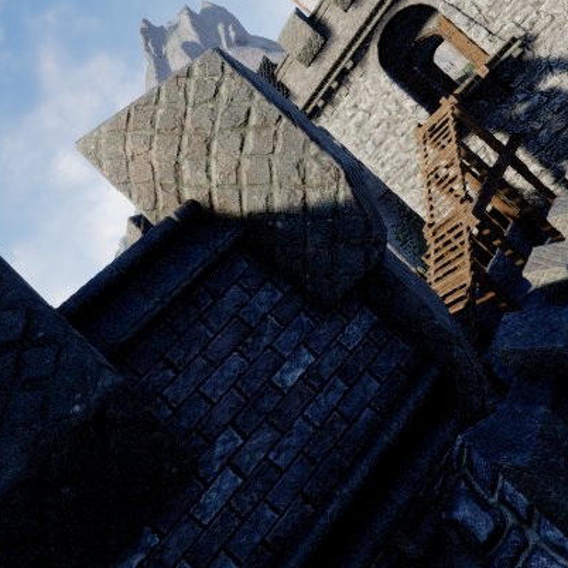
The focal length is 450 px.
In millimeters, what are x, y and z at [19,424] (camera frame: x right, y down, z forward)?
(-1269, 673, 1972)

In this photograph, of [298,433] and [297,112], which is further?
[297,112]

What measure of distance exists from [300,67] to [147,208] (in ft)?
69.1

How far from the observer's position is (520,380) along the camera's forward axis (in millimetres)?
10413

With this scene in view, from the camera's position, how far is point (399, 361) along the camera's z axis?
334 centimetres

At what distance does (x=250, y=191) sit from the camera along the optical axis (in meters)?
3.17

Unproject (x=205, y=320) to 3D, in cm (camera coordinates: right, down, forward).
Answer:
(-54, 24, 298)

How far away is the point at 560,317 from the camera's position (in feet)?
33.2

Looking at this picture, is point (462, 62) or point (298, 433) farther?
point (462, 62)

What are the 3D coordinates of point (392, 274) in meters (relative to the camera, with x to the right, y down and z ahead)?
(0.74, -0.06, 3.36)

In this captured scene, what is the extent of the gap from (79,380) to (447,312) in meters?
2.82

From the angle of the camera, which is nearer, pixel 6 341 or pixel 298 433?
pixel 6 341

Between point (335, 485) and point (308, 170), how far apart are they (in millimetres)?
2043

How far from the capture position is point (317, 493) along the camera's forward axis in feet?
9.34

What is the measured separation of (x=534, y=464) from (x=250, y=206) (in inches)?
265

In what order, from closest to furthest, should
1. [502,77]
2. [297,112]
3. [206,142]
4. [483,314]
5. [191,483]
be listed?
[191,483] → [206,142] → [297,112] → [483,314] → [502,77]

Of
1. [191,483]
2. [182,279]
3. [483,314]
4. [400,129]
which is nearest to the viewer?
[191,483]

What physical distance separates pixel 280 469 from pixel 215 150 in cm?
217

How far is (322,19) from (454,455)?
2152 centimetres

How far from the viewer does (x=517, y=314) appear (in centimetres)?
1086

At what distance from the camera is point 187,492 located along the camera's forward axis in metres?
2.59

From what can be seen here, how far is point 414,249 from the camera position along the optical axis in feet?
183

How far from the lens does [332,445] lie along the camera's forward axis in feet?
9.79
